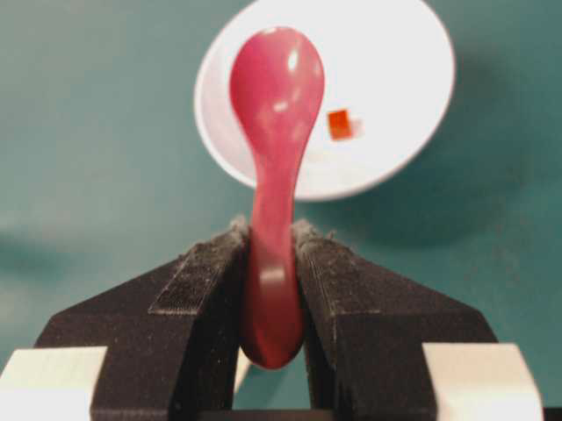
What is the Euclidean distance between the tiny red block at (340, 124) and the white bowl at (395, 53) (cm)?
5.7
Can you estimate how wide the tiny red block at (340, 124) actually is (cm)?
1.4
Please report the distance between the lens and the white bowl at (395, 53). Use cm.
36.6
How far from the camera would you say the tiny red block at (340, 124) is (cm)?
37.5
